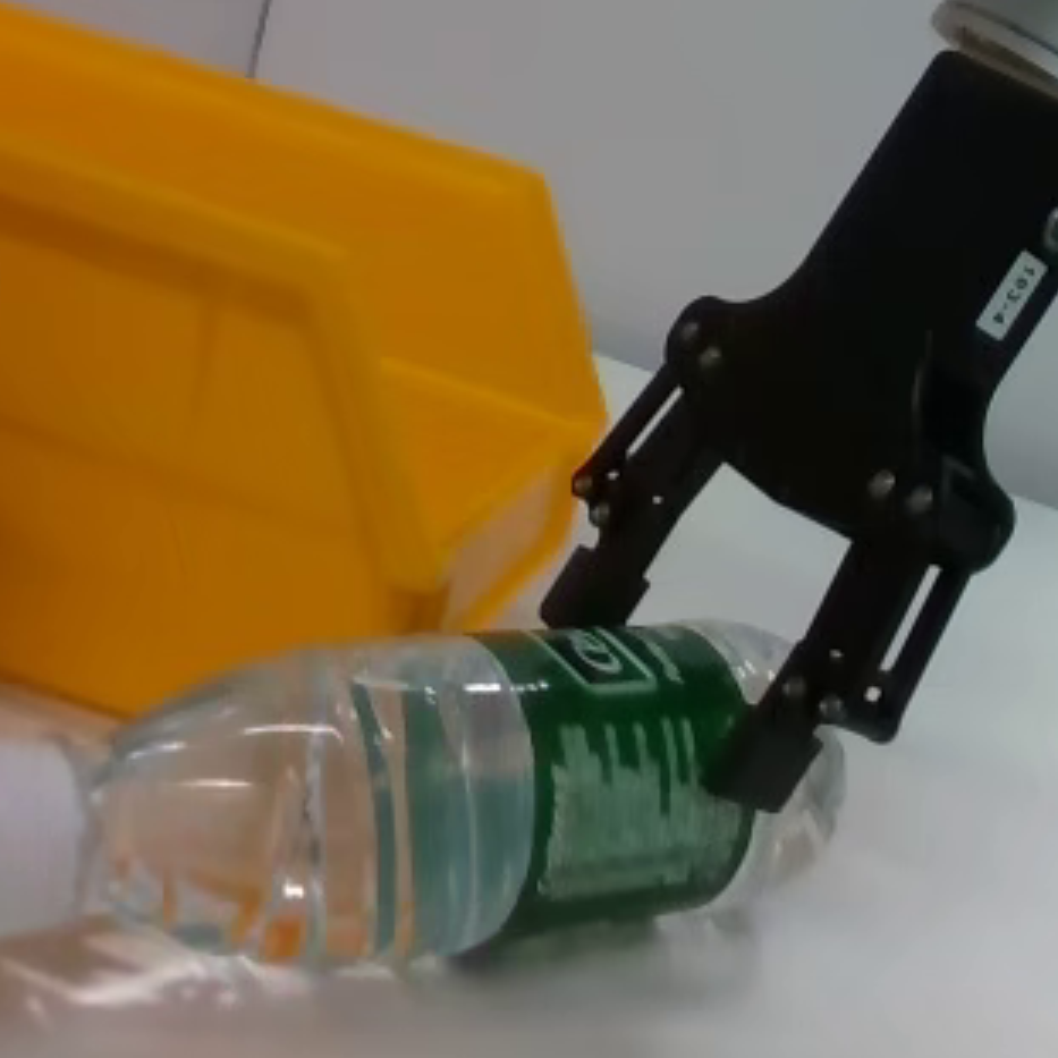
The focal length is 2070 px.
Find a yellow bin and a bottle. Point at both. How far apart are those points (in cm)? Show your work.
Yellow bin: at (284, 386), depth ≈ 41.9 cm
Bottle: at (420, 797), depth ≈ 36.9 cm
Gap across the image ≈ 8.0 cm
Depth gap = 41.9 - 36.9 = 5.0 cm
Total distance = √(gap across the image² + depth gap²) = √(8.0² + 5.0²) = 9.4 cm
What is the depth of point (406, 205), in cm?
53.9
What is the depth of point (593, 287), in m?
0.878
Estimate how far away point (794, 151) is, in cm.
85.1
